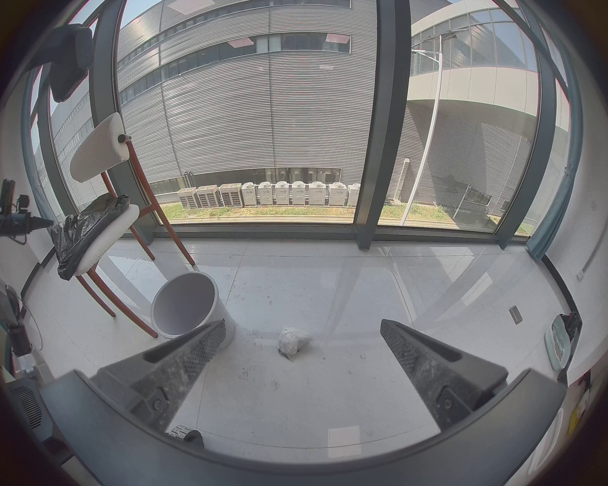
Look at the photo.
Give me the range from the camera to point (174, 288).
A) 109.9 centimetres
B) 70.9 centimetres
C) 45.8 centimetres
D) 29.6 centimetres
C
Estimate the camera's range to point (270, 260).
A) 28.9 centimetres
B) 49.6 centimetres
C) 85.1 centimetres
C
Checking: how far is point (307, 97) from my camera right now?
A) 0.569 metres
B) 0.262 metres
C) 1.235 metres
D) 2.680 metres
A
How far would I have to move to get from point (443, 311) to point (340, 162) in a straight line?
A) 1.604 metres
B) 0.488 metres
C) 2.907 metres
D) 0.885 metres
D
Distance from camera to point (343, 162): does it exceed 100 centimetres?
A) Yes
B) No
B
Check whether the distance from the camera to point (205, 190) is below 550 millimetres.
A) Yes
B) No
B
